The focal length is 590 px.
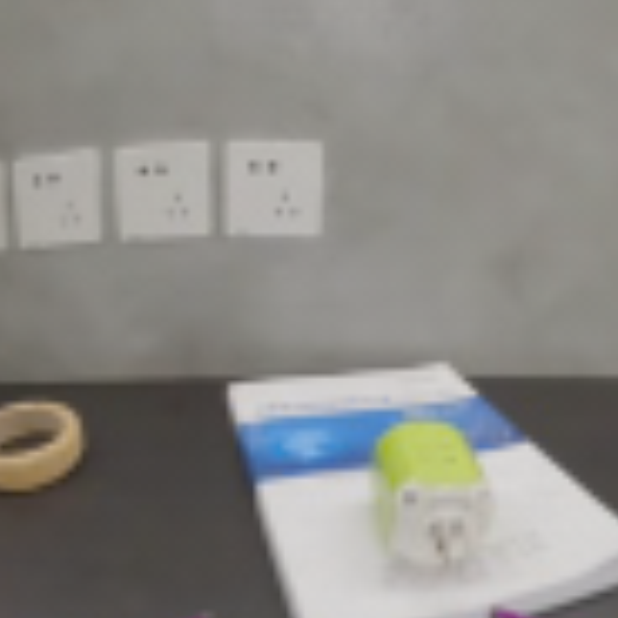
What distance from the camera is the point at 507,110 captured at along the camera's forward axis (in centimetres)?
59.5

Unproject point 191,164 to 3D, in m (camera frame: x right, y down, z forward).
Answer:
(-0.121, -0.152, 0.591)

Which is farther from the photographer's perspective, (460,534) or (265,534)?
(265,534)

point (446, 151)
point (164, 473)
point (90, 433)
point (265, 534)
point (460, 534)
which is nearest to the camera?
point (460, 534)

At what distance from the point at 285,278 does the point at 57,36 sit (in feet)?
1.23

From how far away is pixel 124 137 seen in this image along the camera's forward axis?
580 millimetres

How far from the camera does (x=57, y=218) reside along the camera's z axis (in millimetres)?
596

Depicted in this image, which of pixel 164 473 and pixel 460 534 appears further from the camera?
pixel 164 473

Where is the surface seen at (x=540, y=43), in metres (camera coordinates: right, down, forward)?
(0.250, -0.306, 0.573)

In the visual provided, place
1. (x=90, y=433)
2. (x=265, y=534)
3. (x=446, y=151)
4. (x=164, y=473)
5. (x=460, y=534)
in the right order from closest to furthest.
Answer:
(x=460, y=534), (x=265, y=534), (x=164, y=473), (x=90, y=433), (x=446, y=151)

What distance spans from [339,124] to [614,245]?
1.176 ft

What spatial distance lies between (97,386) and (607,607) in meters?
0.57

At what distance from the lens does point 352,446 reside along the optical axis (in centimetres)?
48.9

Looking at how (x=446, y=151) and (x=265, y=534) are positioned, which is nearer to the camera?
(x=265, y=534)

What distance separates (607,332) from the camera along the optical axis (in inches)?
26.78

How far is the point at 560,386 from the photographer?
66.2cm

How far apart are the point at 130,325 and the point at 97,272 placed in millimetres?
72

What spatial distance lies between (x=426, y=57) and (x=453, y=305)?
11.04 inches

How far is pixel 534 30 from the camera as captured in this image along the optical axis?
1.861ft

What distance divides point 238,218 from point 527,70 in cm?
35.6

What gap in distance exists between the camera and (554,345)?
0.68m

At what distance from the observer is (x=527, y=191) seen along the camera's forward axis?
2.045 feet

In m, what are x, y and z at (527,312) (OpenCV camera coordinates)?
(0.257, -0.001, 0.665)
